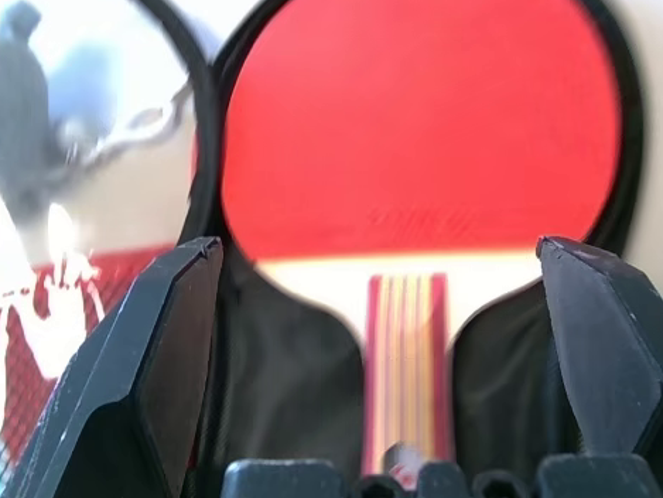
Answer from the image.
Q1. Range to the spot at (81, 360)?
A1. ~8.2 centimeters

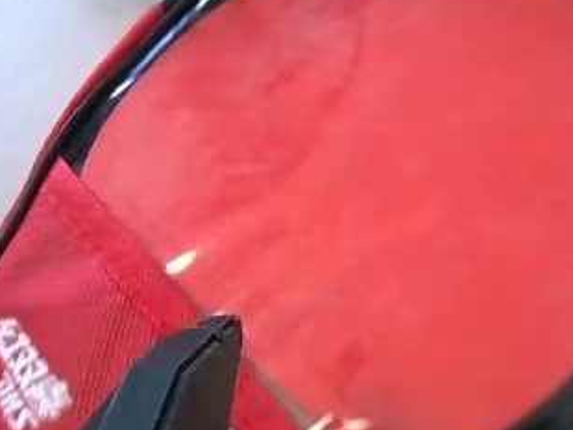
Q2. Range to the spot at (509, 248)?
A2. ~16.8 centimeters

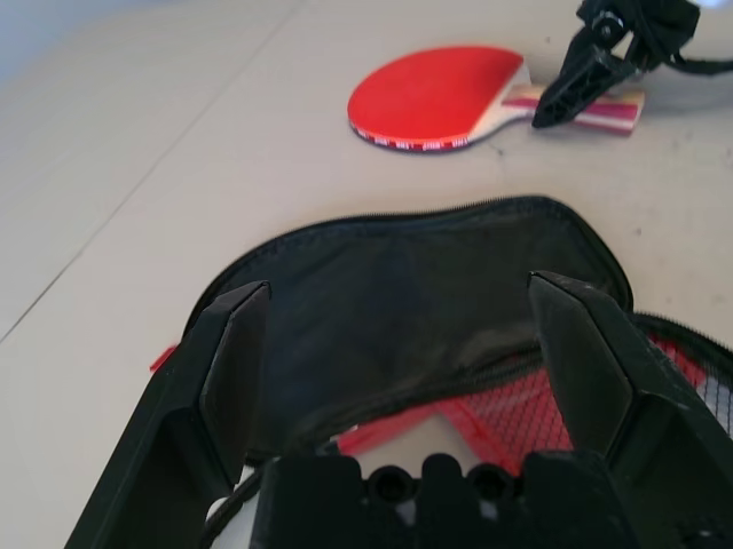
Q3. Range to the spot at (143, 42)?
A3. ~76.4 centimeters

